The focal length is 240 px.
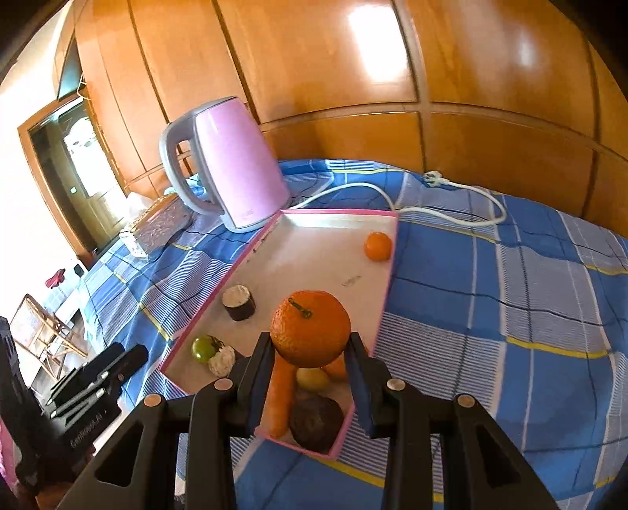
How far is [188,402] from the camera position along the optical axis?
0.070 meters

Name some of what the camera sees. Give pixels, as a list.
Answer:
- pink-rimmed tray [387, 274]

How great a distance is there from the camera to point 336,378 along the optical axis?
181mm

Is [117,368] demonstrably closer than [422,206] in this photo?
Yes

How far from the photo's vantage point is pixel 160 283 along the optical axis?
1.287 ft

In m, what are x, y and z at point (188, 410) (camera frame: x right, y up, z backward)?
(-0.042, -0.048, -0.067)

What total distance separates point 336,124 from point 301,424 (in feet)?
1.667

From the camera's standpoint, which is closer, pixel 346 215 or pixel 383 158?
pixel 346 215

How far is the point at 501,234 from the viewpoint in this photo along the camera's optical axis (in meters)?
0.264

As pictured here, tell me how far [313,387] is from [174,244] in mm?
493

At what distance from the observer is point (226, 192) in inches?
14.79

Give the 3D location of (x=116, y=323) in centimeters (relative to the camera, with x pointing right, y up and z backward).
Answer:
(-36.4, -9.5, -34.3)

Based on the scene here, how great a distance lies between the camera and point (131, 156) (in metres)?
0.859

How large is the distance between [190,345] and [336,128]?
1.550 ft

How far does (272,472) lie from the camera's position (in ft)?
0.460

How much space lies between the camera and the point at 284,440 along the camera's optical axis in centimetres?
14.3

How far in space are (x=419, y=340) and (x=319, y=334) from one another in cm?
14.7

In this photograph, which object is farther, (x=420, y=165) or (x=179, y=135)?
(x=420, y=165)
